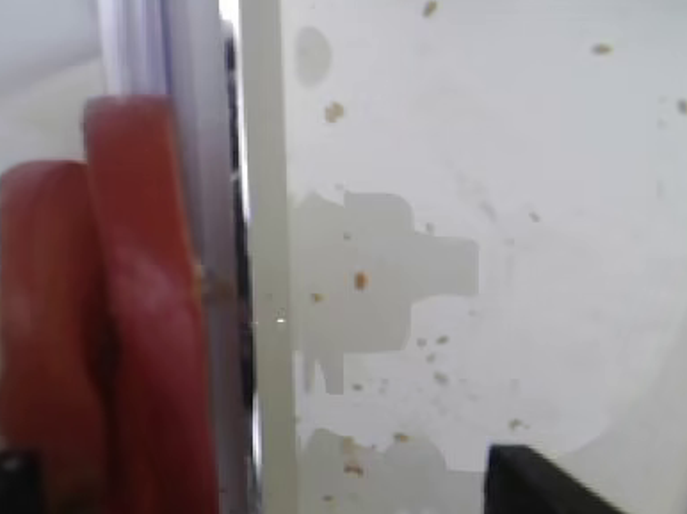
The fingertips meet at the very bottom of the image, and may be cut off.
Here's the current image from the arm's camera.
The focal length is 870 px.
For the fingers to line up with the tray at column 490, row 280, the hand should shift forty-five millimetres to the right.
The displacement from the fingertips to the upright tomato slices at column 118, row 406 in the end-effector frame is twenty millimetres to the left, fifteen millimetres up and two millimetres forward.
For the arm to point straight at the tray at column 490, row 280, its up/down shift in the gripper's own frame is thirteen millimetres up.
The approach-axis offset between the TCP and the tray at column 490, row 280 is sixty millimetres.
